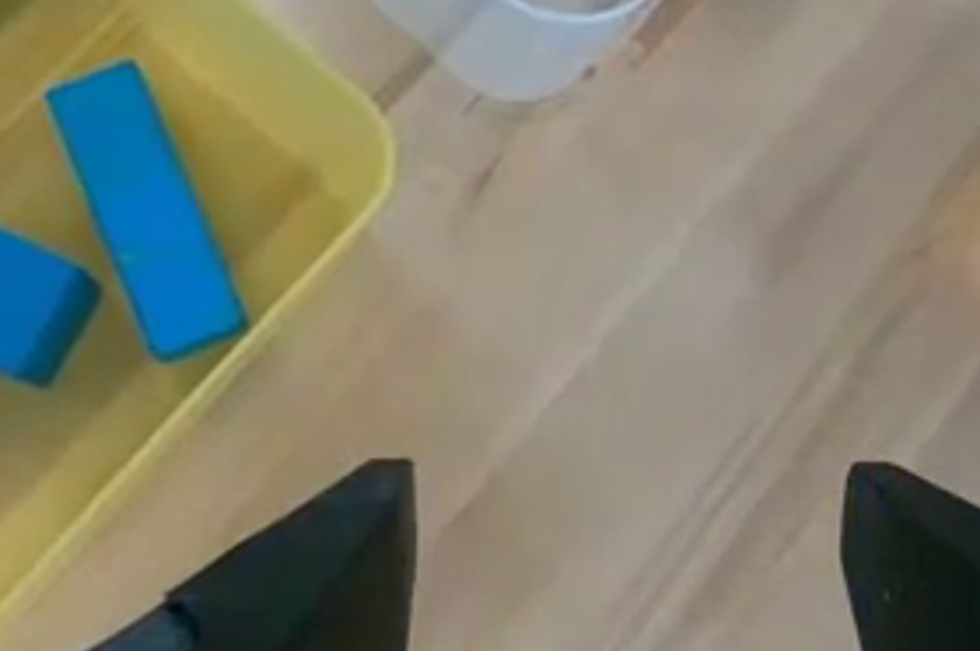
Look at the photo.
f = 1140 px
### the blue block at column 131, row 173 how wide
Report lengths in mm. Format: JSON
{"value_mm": 24}

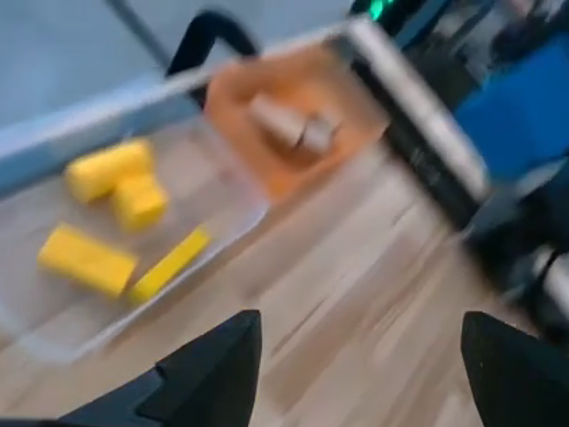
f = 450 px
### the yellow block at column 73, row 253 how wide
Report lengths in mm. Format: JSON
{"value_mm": 32}

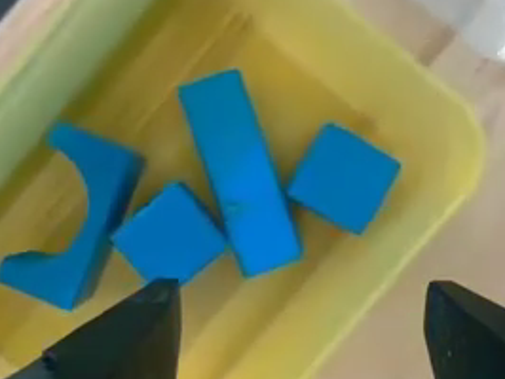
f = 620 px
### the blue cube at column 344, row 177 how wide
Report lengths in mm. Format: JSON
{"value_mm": 31}

